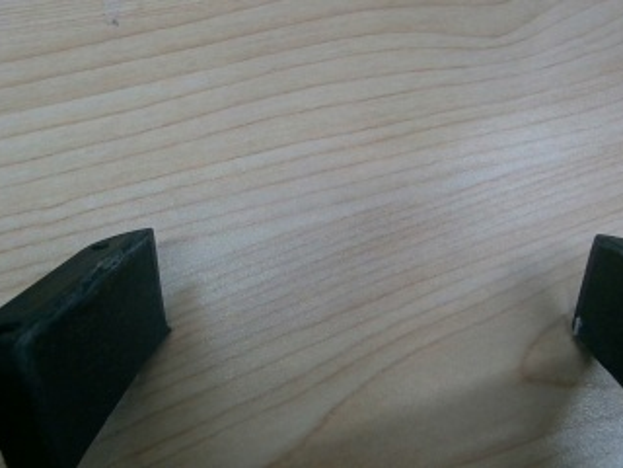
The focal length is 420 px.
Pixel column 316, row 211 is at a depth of 109mm.
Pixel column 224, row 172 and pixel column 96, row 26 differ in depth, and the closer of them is pixel column 224, row 172.
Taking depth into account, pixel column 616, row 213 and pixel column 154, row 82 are 134mm apart.
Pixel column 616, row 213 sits 107mm from the camera.
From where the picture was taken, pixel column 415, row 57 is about 130mm away.
